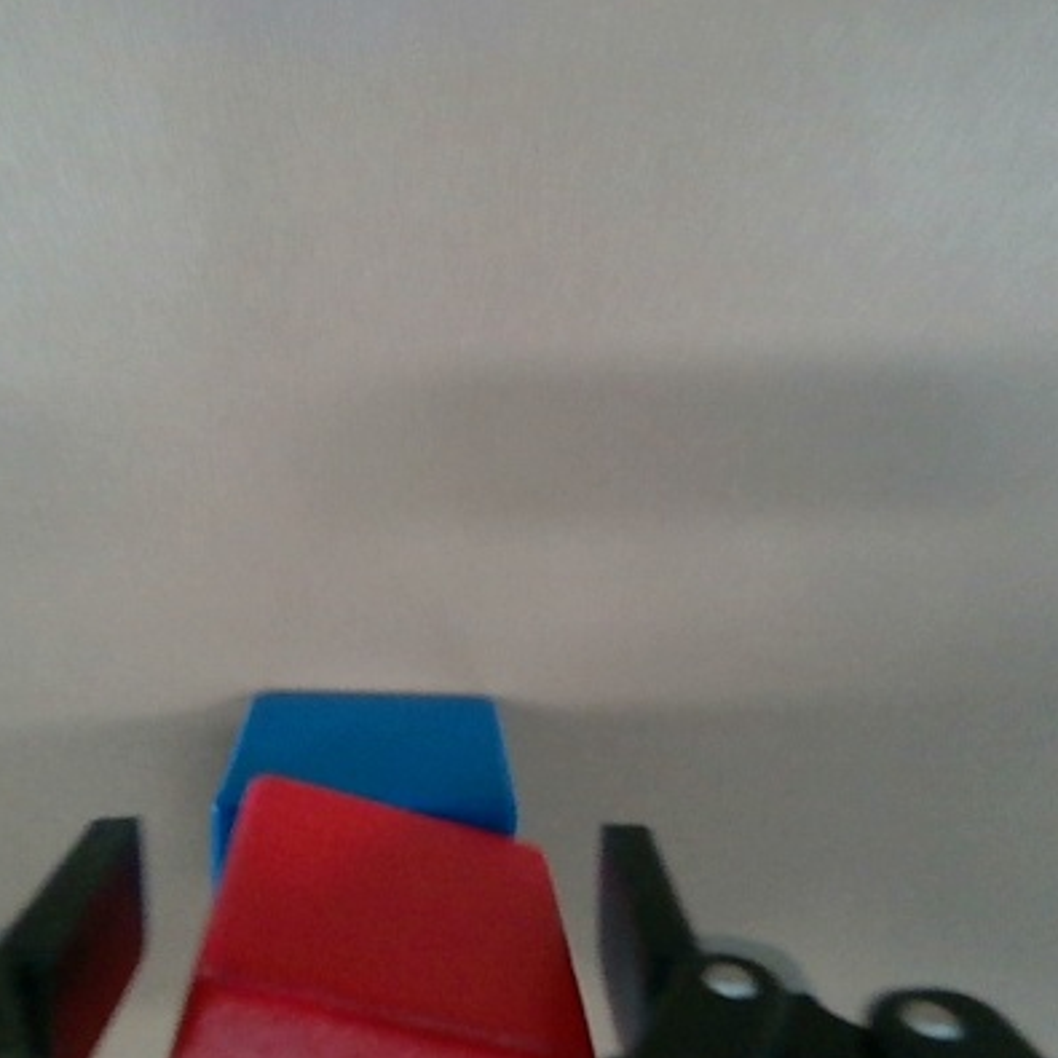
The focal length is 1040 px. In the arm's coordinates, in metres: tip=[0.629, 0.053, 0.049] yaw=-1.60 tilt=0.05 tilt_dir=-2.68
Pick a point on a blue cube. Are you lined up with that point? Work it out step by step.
Blue cube: pixel (370, 767)
Going straight down, the gripper lands at: (380, 871)
Error right in the picture ≈ -0.002 m
Error up in the picture ≈ 0.007 m
Picture right, in the arm's axes = (cos(yaw), sin(yaw)) = (cos(-1.60), sin(-1.60)) = (-0.029, -1.000)
Picture up, in the arm's axes = (-sin(yaw), cos(yaw)) = (1.000, -0.029)
Move = error right × picture right + error up × picture up = -0.002 × (-0.029, -1.000) + 0.007 × (1.000, -0.029) = (0.007, 0.002) m
New position = tip + move = (0.629, 0.053) + (0.007, 0.002) = (0.636, 0.055) m
Distance to move = √(0.007² + 0.002²) = 0.007 m
Lined up (within 0.02 m)? 0.007 < 0.02, so yes
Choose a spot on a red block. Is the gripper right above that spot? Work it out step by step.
Red block: pixel (376, 946)
Going straight down, the gripper lands at: (380, 871)
Error right in the picture ≈ 0.001 m
Error up in the picture ≈ 0.006 m, after correcting for the viewing angle (in raw pixels, the point is below the landing spot)
Picture right, in the arm's axes = (cos(yaw), sin(yaw)) = (cos(-1.60), sin(-1.60)) = (-0.029, -1.000)
Picture up, in the arm's axes = (-sin(yaw), cos(yaw)) = (1.000, -0.029)
Move = error right × picture right + error up × picture up = 0.001 × (-0.029, -1.000) + 0.006 × (1.000, -0.029) = (0.006, -0.001) m
New position = tip + move = (0.629, 0.053) + (0.006, -0.001) = (0.635, 0.052) m
Distance to move = √(0.006² + (-0.001)²) = 0.006 m
Lined up (within 0.02 m)? 0.006 < 0.02, so yes
